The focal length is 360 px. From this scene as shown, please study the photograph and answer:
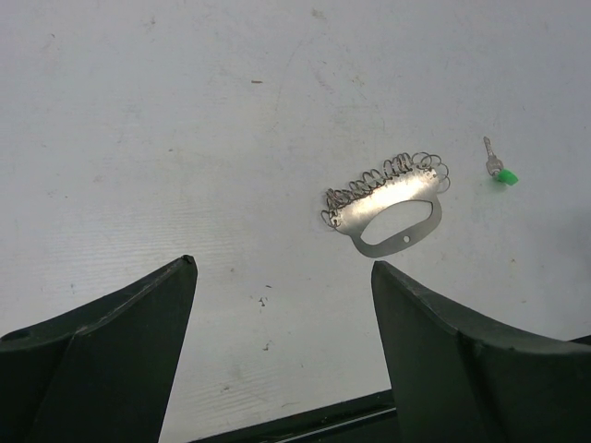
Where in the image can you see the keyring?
[392, 204]

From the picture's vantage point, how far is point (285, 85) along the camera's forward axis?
0.409 metres

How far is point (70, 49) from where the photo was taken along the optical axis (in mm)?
353

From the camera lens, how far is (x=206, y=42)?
1.291ft

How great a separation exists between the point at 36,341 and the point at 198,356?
0.919 ft

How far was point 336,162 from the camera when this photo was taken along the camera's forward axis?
0.406 metres

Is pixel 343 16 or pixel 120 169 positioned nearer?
pixel 120 169

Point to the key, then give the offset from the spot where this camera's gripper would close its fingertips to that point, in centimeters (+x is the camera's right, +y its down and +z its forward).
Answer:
[499,168], offset (27.2, -9.2, 31.9)

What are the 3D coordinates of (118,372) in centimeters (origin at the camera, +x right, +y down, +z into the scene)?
(-4.2, 3.6, 8.7)

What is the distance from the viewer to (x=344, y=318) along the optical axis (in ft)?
1.220

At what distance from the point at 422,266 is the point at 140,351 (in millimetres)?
362

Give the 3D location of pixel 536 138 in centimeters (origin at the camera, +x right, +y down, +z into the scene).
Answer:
(33.7, -12.0, 49.8)

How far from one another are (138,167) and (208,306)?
0.149 meters

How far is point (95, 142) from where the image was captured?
13.43 inches

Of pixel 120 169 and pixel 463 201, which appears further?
pixel 463 201

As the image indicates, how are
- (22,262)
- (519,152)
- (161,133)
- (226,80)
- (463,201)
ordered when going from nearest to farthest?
1. (22,262)
2. (161,133)
3. (226,80)
4. (463,201)
5. (519,152)

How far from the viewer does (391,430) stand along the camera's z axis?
362 millimetres

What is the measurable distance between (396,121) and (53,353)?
0.438 meters

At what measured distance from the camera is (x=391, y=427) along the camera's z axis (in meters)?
0.362
